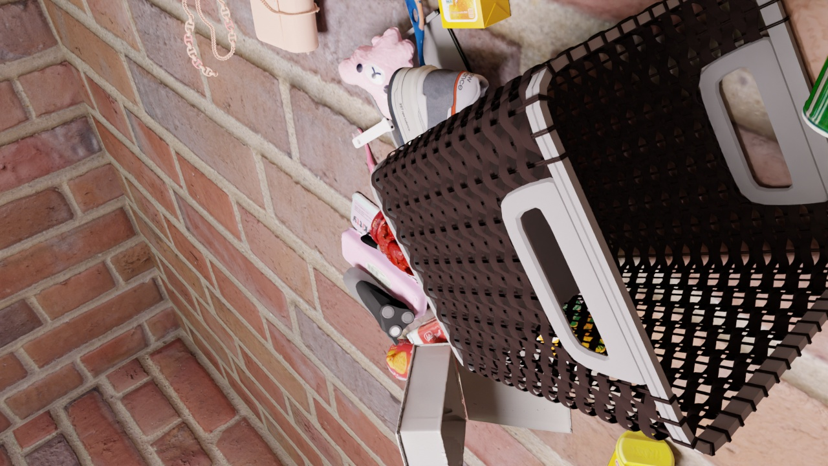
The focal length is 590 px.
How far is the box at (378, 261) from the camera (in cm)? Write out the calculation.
Edges: (353, 193), (421, 316)
True size ≈ 23.6 cm
Size in pixels = √((421 − 353)² + (316 − 193)²) = 141 px
Distance = focal length × true size ÷ size in pixels = 590 × 23.6 ÷ 141 = 98.8 cm
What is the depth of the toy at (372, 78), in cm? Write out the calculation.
Edges: (397, 27), (348, 84)
True size ≈ 8.9 cm
Size in pixels = √((397 − 348)² + (84 − 27)²) = 75 px
Distance = focal length × true size ÷ size in pixels = 590 × 8.9 ÷ 75 = 70.0 cm
